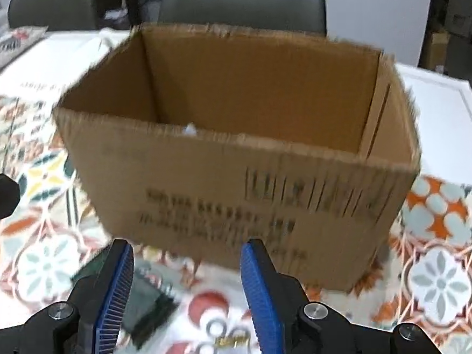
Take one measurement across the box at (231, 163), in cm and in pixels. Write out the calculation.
Physical size ≈ 20.0 cm
Edge pixels: (211, 262), (259, 30)
Apparent size = √((259 - 211)² + (262 - 30)²) = 237 px
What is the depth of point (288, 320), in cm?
7.6
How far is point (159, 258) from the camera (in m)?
0.29
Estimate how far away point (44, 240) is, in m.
0.32
